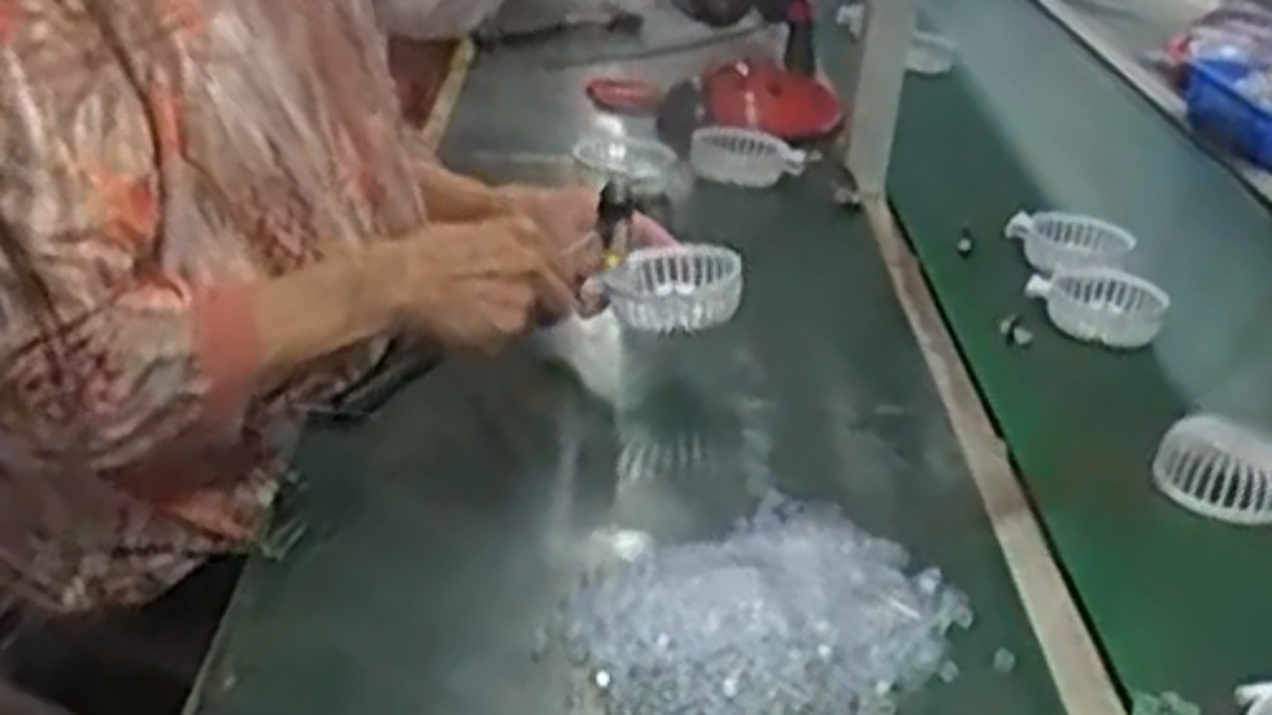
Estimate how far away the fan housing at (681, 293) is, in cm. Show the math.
Edge pixels: (604, 290), (744, 285)
Actual size ≈ 9.5 cm
Size in the image = √((744 - 604)² + (290 - 285)²) = 140 px
Focal length ≈ 1480 px
Distance from the camera = focal length × actual size / size in the image = 1480 × 9.5 / 140 = 100.4 cm
